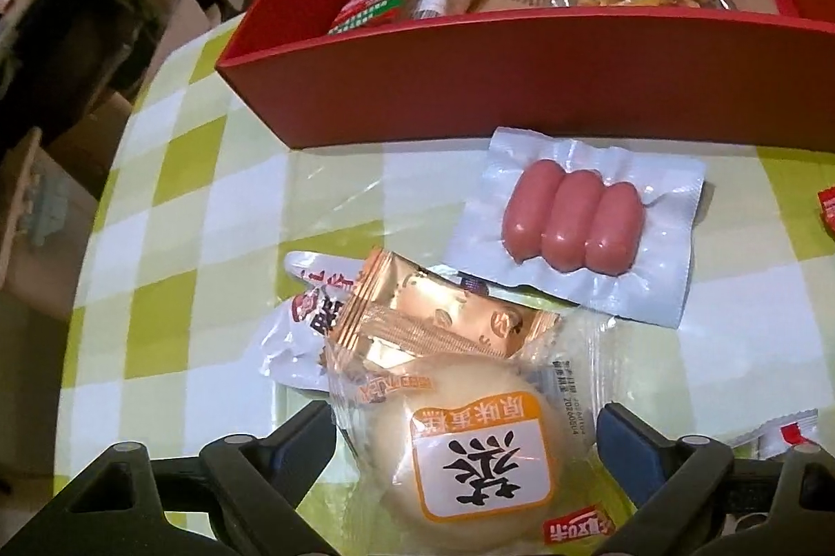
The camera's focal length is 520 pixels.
[request] Relative position in the image: is the red box at [797, 76] right or left of the white packet at [651, 291]?
[reply] Right
[request] Is the white packet at [651, 291] more than 20 cm wide? (Y/N)
[reply] N
[request] Which direction in the image, down or up, should the white packet at [651, 291] be moved toward the red box at [797, 76]?
[reply] Up
